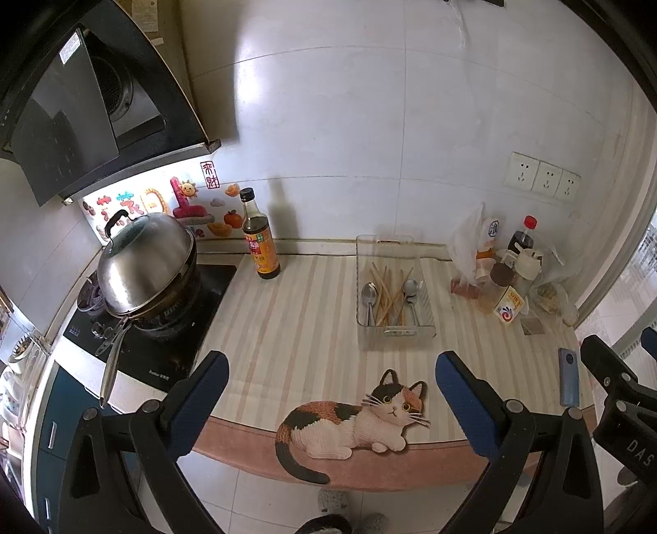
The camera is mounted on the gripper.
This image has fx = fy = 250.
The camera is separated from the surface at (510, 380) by 40.8 centimetres.
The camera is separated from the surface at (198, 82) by 36.9 centimetres.
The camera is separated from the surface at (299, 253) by 71.1 centimetres.
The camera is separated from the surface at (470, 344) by 48.2 centimetres.
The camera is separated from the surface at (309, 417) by 40.9 centimetres.
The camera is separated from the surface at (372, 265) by 66.0 centimetres.
